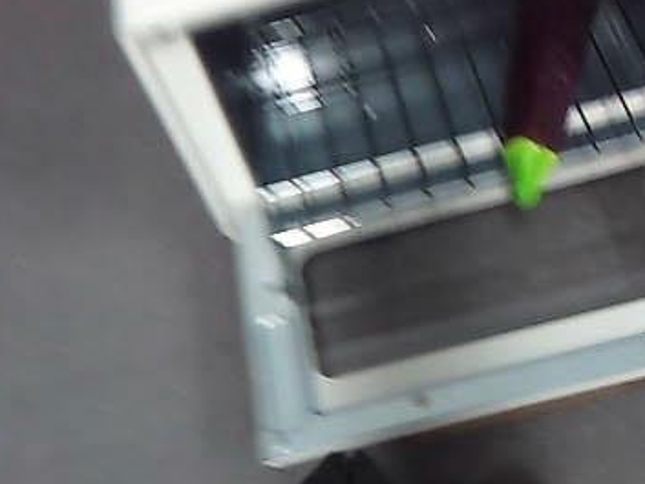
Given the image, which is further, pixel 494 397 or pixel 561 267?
pixel 561 267

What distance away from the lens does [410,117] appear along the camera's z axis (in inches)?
19.67

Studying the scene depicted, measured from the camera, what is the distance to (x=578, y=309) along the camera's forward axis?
0.49 m

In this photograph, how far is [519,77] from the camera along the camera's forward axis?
45.6cm

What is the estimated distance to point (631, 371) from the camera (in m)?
0.41

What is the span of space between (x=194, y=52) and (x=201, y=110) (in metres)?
0.04

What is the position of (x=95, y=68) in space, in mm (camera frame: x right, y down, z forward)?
(-180, -138, 685)

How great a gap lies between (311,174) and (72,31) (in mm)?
330

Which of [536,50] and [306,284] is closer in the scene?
[536,50]

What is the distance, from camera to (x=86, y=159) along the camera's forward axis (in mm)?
631

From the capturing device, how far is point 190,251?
22.31 inches

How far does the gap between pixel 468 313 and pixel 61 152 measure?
33.6 centimetres

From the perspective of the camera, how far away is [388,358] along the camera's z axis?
19.48 inches

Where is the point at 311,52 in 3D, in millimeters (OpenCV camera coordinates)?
(-7, -120, 540)

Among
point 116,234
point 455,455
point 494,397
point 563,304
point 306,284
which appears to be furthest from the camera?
point 116,234

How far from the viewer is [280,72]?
0.54 metres

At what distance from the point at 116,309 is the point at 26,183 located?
5.63 inches

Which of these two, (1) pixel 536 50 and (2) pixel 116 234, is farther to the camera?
(2) pixel 116 234

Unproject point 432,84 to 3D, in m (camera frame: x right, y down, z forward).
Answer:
(0.067, -0.095, 0.513)

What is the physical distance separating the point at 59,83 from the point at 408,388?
0.41m

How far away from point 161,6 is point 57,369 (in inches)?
10.29

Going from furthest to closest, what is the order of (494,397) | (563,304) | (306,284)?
(306,284), (563,304), (494,397)

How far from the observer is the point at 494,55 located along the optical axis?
52.0cm
